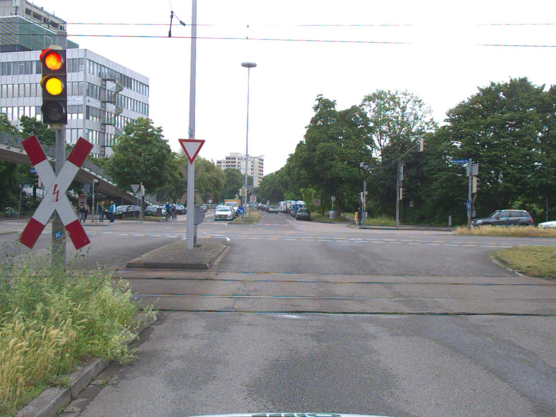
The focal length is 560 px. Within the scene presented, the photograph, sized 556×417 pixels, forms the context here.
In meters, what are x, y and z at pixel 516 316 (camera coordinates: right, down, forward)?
(3.47, 1.50, 8.26)

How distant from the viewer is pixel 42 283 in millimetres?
6052

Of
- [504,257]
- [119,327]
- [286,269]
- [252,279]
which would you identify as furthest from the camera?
[504,257]

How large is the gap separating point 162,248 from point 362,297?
8.95 meters

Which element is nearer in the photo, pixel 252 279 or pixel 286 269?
pixel 252 279

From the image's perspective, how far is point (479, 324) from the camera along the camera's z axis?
762 centimetres

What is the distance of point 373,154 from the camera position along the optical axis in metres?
75.8

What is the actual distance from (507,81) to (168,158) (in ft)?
110

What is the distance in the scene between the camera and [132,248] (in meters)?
17.7

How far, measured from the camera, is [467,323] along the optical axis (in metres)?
7.62

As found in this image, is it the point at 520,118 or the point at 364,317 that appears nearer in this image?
the point at 364,317

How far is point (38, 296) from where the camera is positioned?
5975 mm

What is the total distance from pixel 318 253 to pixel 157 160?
119 ft

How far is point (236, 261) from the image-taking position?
14913 millimetres

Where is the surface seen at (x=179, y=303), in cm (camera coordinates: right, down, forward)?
(-153, 141, 870)

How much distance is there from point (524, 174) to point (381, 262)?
41144mm

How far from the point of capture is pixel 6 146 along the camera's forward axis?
50904 millimetres

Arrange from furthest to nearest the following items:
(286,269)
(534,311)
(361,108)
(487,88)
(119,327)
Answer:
(361,108), (487,88), (286,269), (534,311), (119,327)

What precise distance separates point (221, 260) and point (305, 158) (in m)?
52.7

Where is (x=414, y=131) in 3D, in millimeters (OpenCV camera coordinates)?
(15745, -8497, 65167)

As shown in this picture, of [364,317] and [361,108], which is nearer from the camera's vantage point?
[364,317]

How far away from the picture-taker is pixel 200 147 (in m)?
17.2

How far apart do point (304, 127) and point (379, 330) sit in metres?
65.2
